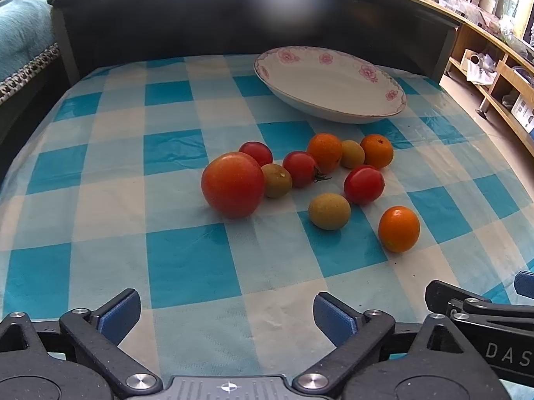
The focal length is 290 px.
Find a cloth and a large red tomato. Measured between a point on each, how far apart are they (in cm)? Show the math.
Cloth: pixel (100, 208), depth ~ 20.7 cm
Large red tomato: pixel (232, 180), depth ~ 18.0 cm
Gap in the image plane ~ 10.1 cm
Depth gap = 20.7 - 18.0 = 2.7 cm
Total distance = sqrt(gap in the image plane**2 + depth gap**2) = sqrt(10.1**2 + 2.7**2) = 10.5 cm
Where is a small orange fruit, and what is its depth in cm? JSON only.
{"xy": [399, 224], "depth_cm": 17.7}
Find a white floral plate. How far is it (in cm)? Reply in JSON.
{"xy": [325, 83], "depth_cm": 31.7}
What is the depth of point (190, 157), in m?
0.242
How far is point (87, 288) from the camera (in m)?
0.169
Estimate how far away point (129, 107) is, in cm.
28.8
